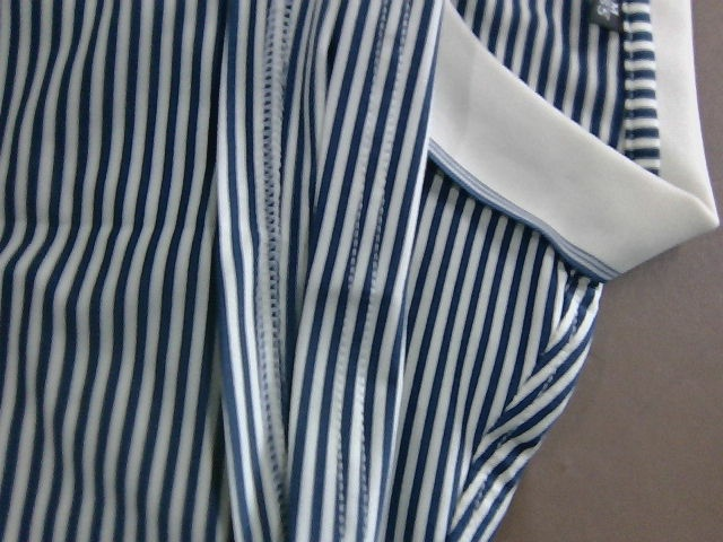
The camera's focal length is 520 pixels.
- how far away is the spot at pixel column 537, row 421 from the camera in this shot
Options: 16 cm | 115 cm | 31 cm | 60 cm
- 16 cm
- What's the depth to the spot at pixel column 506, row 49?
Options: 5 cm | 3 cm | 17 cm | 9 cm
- 17 cm
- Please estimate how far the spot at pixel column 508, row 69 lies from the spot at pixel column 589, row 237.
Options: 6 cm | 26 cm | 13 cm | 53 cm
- 6 cm
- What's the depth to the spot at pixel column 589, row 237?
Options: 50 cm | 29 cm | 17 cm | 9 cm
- 17 cm
